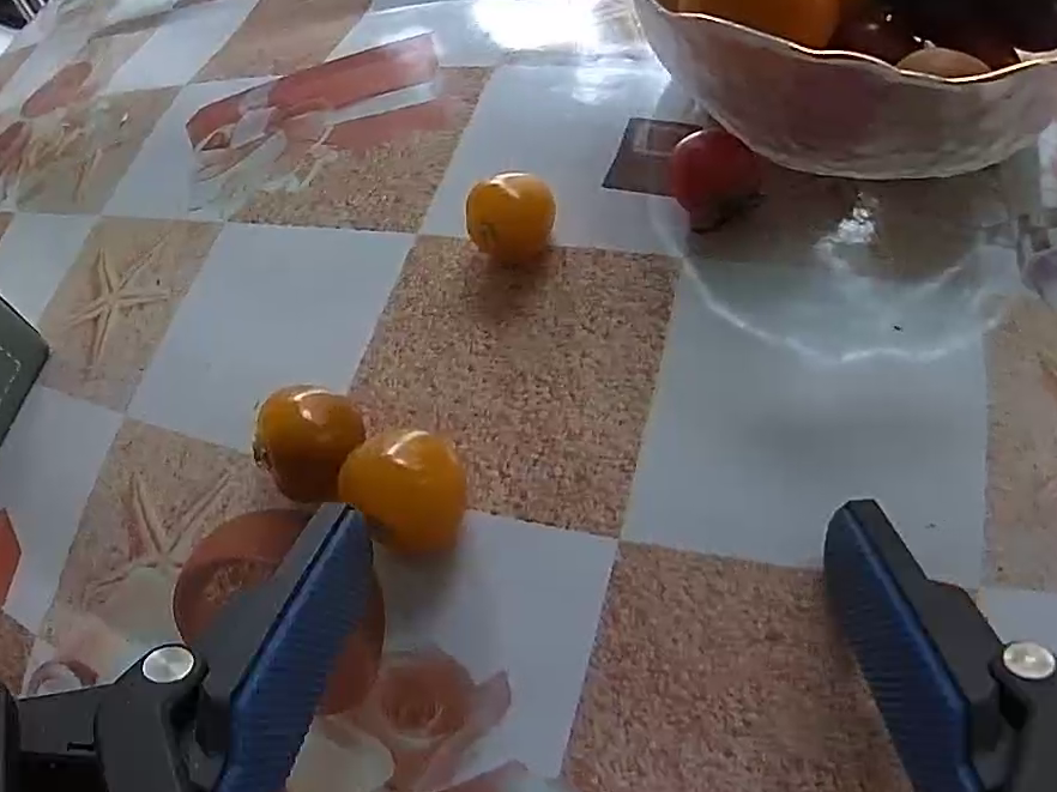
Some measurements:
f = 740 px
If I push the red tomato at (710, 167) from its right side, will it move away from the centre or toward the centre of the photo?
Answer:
toward the centre
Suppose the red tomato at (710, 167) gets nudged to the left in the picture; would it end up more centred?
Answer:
yes
